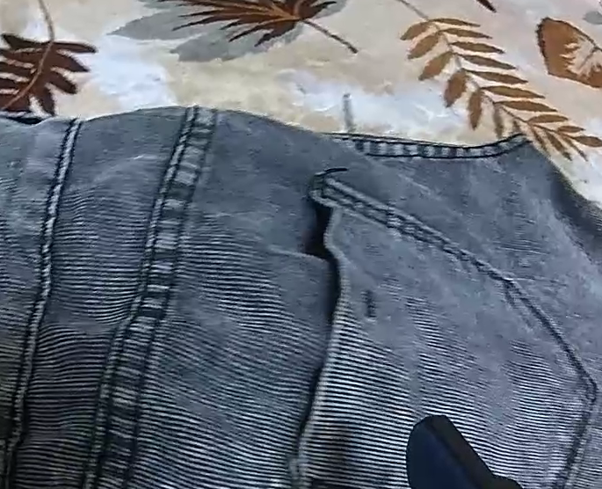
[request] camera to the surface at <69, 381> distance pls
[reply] It's about 13 centimetres away.
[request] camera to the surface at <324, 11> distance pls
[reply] It's about 34 centimetres away.
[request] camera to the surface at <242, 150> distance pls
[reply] It's about 18 centimetres away.
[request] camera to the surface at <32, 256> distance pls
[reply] It's about 14 centimetres away.
